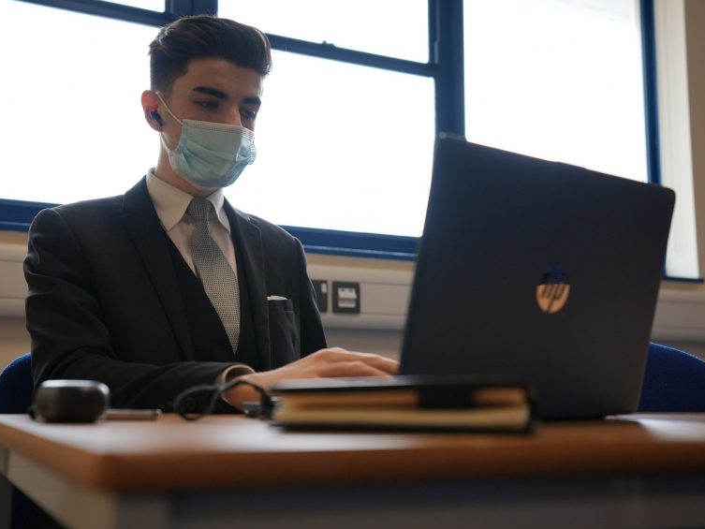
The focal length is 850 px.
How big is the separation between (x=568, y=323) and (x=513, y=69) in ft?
8.67

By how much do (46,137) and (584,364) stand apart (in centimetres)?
197

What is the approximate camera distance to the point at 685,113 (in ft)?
11.5

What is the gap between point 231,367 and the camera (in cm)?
122

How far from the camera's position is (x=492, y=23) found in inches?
132

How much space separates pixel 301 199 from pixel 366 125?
38 cm

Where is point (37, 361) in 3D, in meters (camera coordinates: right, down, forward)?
(-0.54, 0.17, 1.45)

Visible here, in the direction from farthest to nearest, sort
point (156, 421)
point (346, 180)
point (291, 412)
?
point (346, 180), point (156, 421), point (291, 412)

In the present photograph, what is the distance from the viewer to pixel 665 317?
3.13 m

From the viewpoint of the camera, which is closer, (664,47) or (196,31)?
(196,31)

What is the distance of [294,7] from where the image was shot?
2966mm

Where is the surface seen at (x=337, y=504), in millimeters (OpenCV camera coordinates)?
(-10, 163, 579)

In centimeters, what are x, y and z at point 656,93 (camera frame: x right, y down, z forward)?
(128, -72, 361)

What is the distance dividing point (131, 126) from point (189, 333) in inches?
45.6

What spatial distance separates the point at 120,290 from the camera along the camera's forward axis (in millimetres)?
1630

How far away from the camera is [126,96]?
2.59 m

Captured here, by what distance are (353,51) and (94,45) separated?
0.91 metres

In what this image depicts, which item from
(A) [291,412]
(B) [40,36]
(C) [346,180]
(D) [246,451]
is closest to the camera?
(D) [246,451]

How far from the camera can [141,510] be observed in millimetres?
521

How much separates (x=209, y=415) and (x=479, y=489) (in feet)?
1.84

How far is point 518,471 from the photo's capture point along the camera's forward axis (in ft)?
2.01

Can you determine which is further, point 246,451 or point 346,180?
point 346,180
